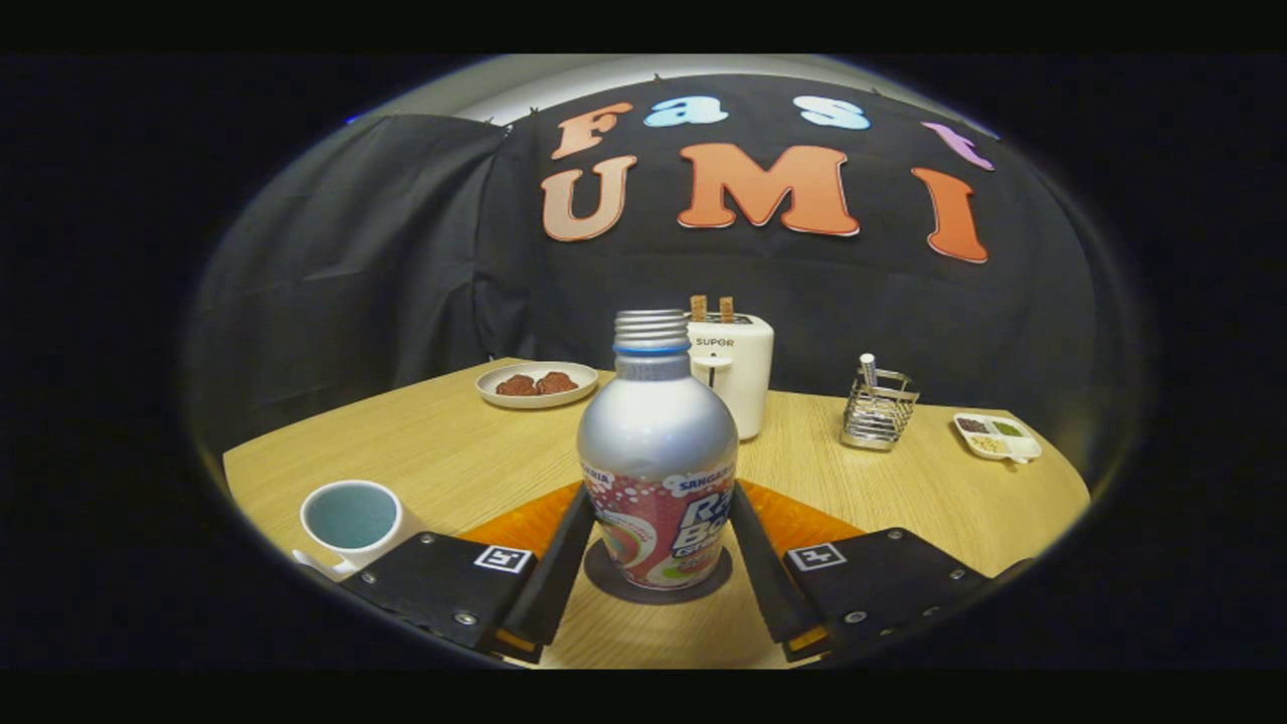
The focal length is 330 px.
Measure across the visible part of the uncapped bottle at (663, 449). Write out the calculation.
Physical size ≈ 5.8 cm
Opposite edges: (577, 442), (736, 456)
Size in pixels = √((736 - 577)² + (456 - 442)²) = 160 px
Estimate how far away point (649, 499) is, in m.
0.107
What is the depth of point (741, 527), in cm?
11.6
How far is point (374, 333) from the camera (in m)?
0.604
